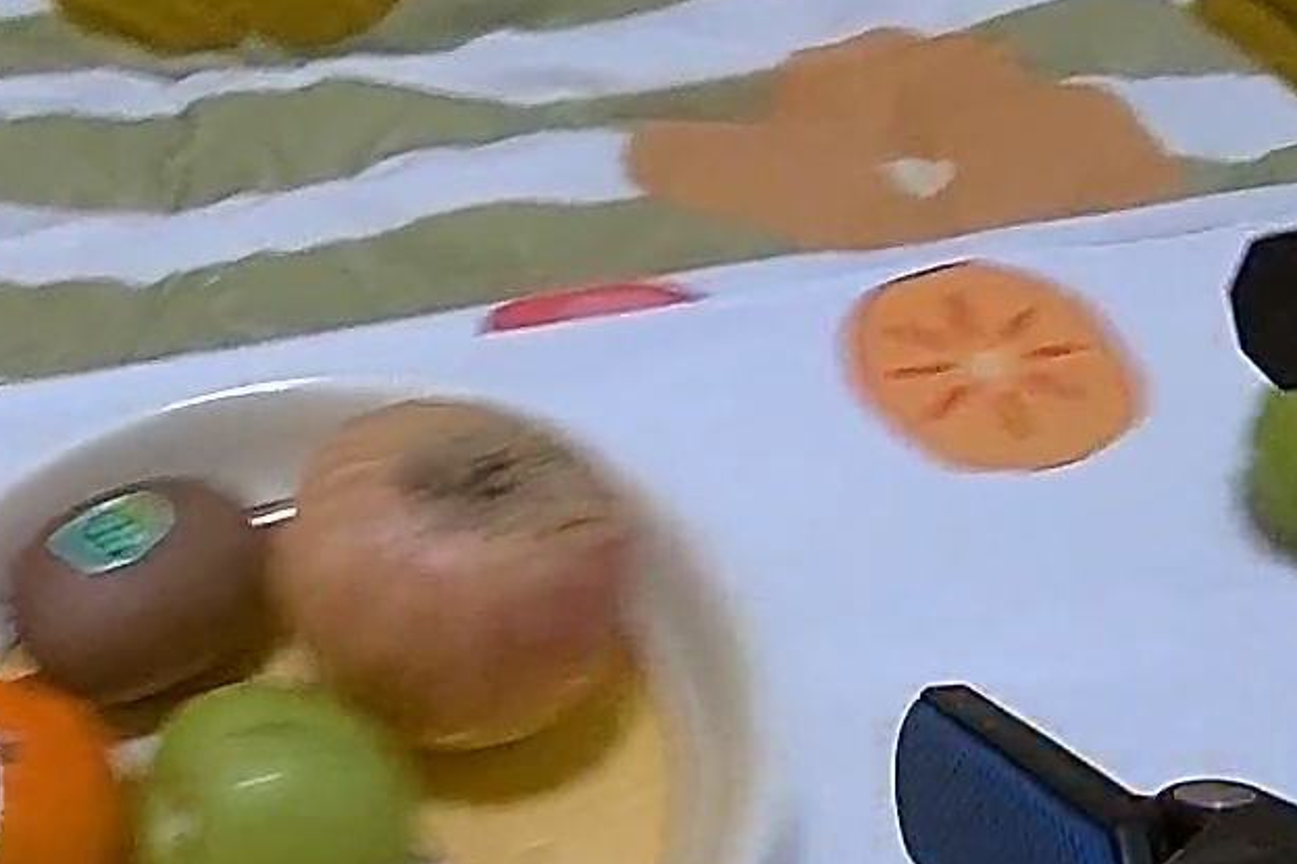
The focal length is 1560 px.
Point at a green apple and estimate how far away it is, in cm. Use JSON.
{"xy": [280, 802], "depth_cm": 26.7}
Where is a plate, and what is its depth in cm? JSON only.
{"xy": [719, 848], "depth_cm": 27.8}
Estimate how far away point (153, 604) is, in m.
0.32
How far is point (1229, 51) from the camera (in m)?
0.82
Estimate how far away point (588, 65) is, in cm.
84.9
